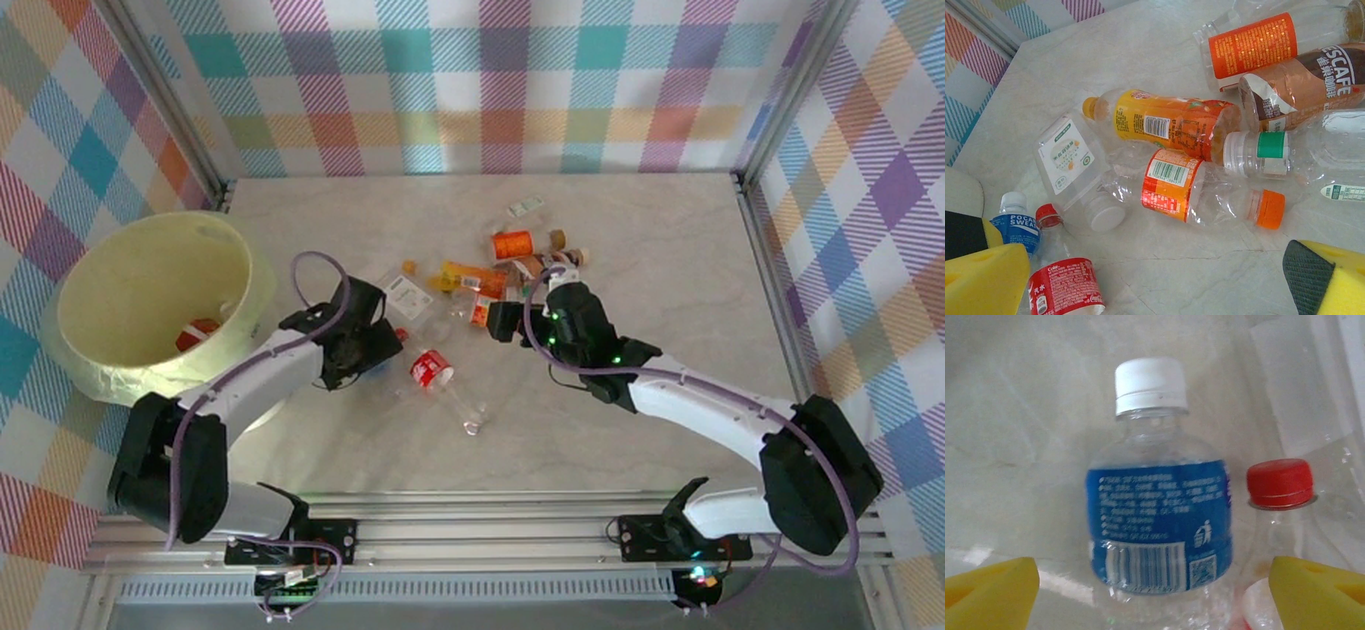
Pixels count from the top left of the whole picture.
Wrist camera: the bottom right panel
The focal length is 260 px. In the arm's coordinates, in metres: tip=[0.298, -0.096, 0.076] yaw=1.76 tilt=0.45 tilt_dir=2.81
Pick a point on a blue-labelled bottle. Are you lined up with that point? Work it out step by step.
Blue-labelled bottle: at (1158, 525)
Spot straight below the gripper: (1153, 570)
Gap right in the picture ≈ 0.000 m
Gap up in the picture ≈ 0.018 m
Picture right, in the arm's axes = (cos(yaw), sin(yaw)) = (cos(1.76), sin(1.76)) = (-0.188, 0.982)
Picture up, in the arm's axes = (-sin(yaw), cos(yaw)) = (-0.982, -0.188)
Move = gap right × picture right + gap up × picture up = 0.000 × (-0.188, 0.982) + 0.018 × (-0.982, -0.188) = (-0.018, -0.003) m
Target = tip + move = (0.298, -0.096) + (-0.018, -0.003) = (0.280, -0.099) m
Distance to move = √((-0.018)² + (-0.003)²) = 0.018 m
Lined up (within 0.02 m)? 0.018 < 0.02, so yes
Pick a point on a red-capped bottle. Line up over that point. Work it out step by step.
Red-capped bottle: at (1280, 485)
Spot straight below the gripper: (1153, 570)
Gap right in the picture ≈ 0.063 m
Gap up in the picture ≈ 0.028 m
Picture right, in the arm's axes = (cos(yaw), sin(yaw)) = (cos(1.76), sin(1.76)) = (-0.188, 0.982)
Picture up, in the arm's axes = (-sin(yaw), cos(yaw)) = (-0.982, -0.188)
Move = gap right × picture right + gap up × picture up = 0.063 × (-0.188, 0.982) + 0.028 × (-0.982, -0.188) = (-0.039, 0.057) m
Target = tip + move = (0.298, -0.096) + (-0.039, 0.057) = (0.259, -0.039) m
Distance to move = √((-0.039)² + 0.057²) = 0.069 m
Lined up already (within 0.02 m)? 0.069 ≥ 0.02, so no
